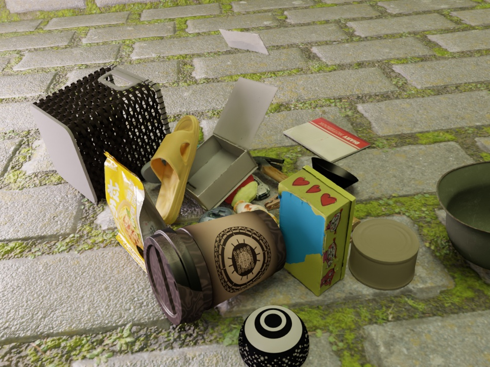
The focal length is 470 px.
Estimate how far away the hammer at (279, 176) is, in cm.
111.6
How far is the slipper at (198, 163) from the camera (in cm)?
122.5
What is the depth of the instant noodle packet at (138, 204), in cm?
95.4
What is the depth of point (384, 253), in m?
0.88
